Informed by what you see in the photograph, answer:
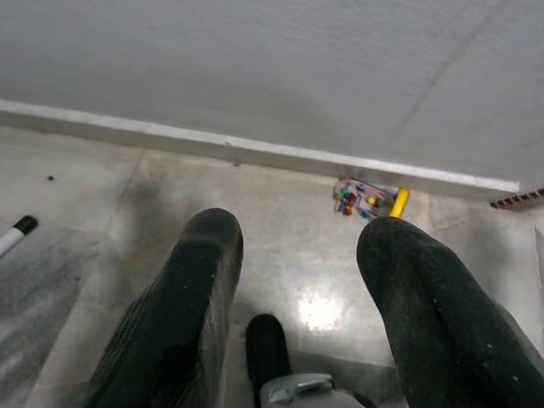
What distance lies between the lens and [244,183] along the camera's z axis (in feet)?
2.28

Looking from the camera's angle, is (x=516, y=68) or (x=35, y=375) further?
(x=35, y=375)

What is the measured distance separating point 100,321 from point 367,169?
0.53 meters

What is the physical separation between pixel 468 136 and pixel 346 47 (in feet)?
0.78

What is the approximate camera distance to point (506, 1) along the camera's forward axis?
26.2 centimetres

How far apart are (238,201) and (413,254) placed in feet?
2.03

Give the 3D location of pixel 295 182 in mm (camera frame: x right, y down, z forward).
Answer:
(45, -41, 698)

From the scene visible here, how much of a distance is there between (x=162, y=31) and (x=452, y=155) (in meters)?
0.43

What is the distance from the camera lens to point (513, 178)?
0.60 meters

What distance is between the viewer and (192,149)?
67.4cm

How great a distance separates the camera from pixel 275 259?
0.67 m

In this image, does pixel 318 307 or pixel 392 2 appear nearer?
pixel 392 2

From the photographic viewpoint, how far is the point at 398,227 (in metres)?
0.09

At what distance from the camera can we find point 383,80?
1.256 feet

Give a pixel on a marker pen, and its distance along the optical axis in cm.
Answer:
(7, 240), 62.5 cm

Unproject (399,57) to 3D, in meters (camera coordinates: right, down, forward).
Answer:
(0.121, -0.139, 0.343)

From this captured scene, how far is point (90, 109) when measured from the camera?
0.60 m

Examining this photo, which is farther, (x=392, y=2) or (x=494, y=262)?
(x=494, y=262)
